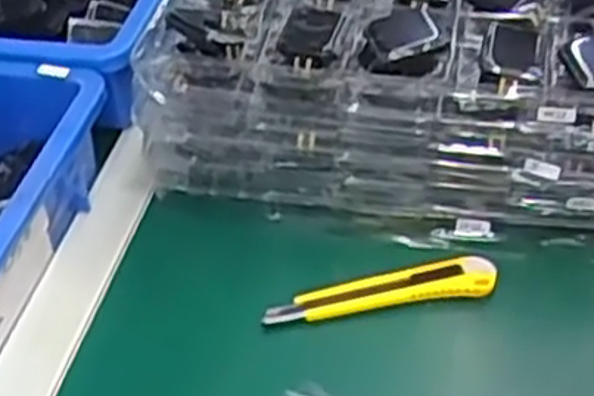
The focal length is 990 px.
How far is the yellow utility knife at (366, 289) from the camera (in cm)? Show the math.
Opposite edges: (266, 310), (497, 274)
Actual span across the line of sight ≈ 13.3 cm
Span in pixels = sqrt((497 - 266)^2 + (310 - 274)^2) = 234 px
Distance from the camera = focal length * actual span / span in pixels = 990 * 13.3 / 234 = 56.3 cm
